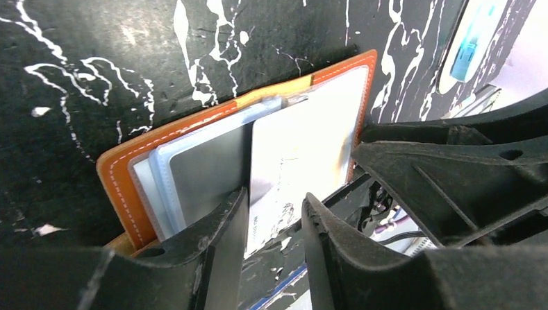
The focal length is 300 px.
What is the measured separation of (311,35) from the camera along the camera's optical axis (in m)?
0.14

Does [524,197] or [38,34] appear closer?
[38,34]

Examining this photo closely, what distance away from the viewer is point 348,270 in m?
0.06

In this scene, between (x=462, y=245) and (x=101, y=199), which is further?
(x=462, y=245)

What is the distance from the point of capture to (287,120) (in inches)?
5.76

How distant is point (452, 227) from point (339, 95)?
0.10 m

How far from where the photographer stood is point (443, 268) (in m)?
0.03

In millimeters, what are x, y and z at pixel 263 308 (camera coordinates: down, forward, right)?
(139, 267, -9)

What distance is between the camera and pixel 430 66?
10.44 inches

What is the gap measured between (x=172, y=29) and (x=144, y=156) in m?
0.04

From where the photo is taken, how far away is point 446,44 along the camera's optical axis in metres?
0.27

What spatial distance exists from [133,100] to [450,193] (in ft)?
0.56

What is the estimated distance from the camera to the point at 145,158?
0.11 meters

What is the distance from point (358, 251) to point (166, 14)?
0.297ft

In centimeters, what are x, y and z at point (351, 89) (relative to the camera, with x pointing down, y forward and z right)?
(-3.8, 17.7, 4.5)

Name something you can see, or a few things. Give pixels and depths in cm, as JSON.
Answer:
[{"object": "white-silver credit card", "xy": [301, 152], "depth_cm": 16.8}]

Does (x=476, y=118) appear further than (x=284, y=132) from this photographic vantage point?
Yes

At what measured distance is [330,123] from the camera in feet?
0.58
